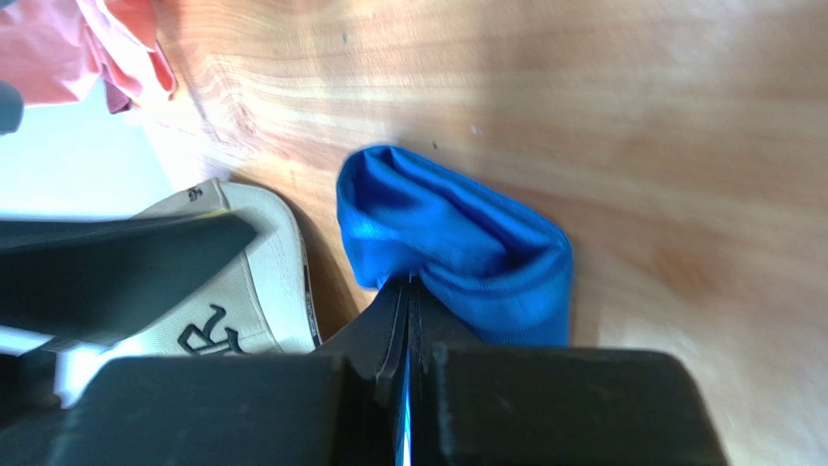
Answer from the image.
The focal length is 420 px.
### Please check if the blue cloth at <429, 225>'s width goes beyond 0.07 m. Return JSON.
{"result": false}

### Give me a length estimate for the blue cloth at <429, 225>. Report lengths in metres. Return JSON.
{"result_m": 0.071}

